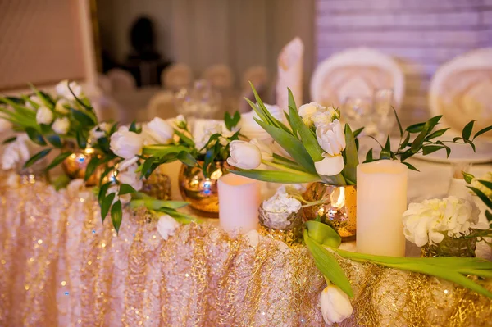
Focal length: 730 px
- Which spans more at its longest, the white pillar candle at (381, 207) or the glass candle holder at (281, 225)?
= white pillar candle
- the white pillar candle at (381, 207), width
In centimetres, please. Digits only.
= 7.7
- How wide is the small gold vase at (333, 207) from the gripper's point of view (centimetres)? Digits only.
= 10.4
- How far is the glass candle holder at (281, 225) to the white pillar candle at (381, 207) (centimetres)? Digits only.
= 16.9
